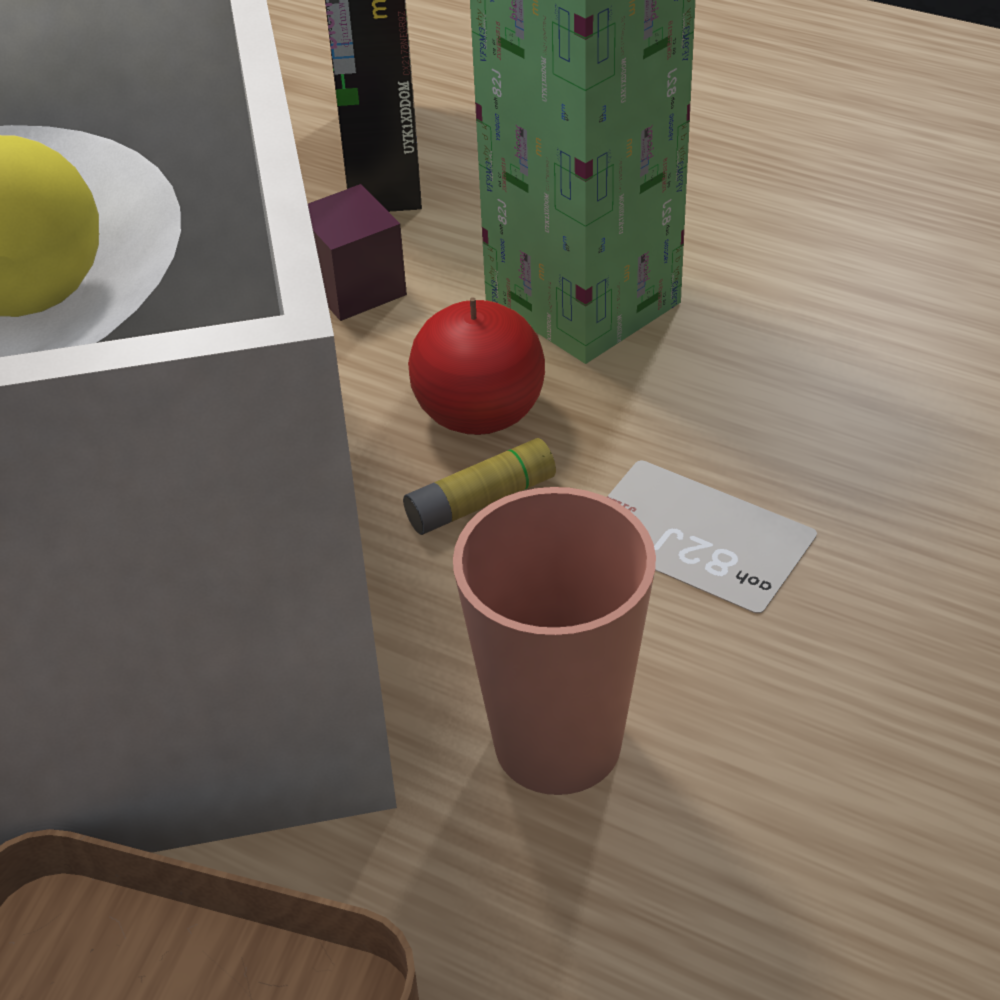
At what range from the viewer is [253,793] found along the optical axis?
1.966ft

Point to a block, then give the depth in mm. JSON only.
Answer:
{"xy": [357, 251], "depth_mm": 803}

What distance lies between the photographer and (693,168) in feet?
2.970

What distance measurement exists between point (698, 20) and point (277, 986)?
659 mm

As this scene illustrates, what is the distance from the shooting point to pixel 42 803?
22.86 inches

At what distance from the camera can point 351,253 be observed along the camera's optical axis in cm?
80.2

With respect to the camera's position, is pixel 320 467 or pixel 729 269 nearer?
pixel 320 467

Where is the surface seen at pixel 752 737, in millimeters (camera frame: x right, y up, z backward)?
(94, -89, -638)

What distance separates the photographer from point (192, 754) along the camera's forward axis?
0.578m

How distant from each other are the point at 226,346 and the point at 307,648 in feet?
0.412

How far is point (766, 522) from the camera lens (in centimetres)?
71.6

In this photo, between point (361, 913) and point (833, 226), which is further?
point (833, 226)

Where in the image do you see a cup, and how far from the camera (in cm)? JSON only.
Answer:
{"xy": [558, 671], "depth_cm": 56.1}

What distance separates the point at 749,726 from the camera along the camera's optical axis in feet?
2.106

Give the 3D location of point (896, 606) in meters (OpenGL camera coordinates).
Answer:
(0.158, -0.042, -0.682)

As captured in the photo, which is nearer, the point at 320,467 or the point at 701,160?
the point at 320,467

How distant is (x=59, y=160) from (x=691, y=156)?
435 millimetres

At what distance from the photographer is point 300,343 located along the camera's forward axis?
467mm

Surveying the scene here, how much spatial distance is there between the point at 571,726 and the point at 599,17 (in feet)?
0.926
